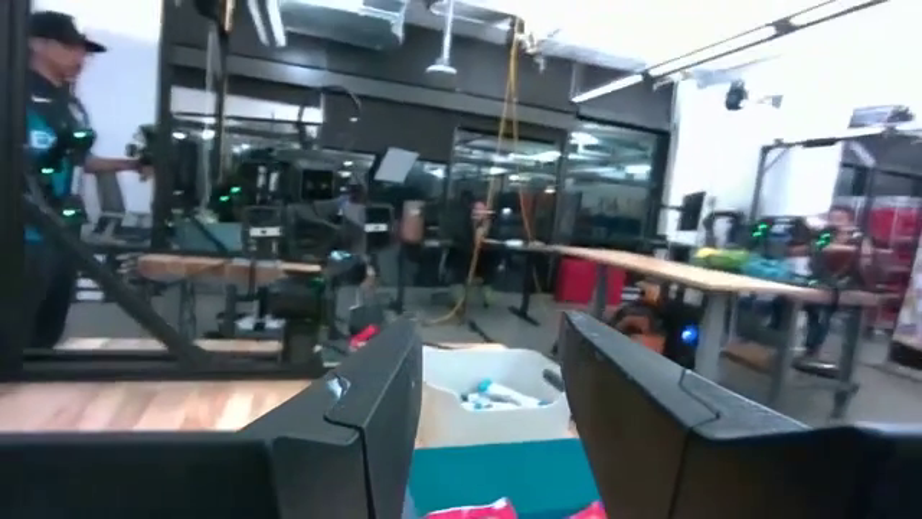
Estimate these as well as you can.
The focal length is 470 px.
[request] The blue bin seen at (533,473) sits on which side of the fingers, left or right?
[reply] Right
[request] Find how much the blue bin seen at (533,473) is above or below the end effector axis, per the wrist camera.
[reply] Down 290 millimeters
[request] By how much should the gripper move forward to bring its tips level with the blue bin seen at (533,473)?
[reply] 245 millimeters
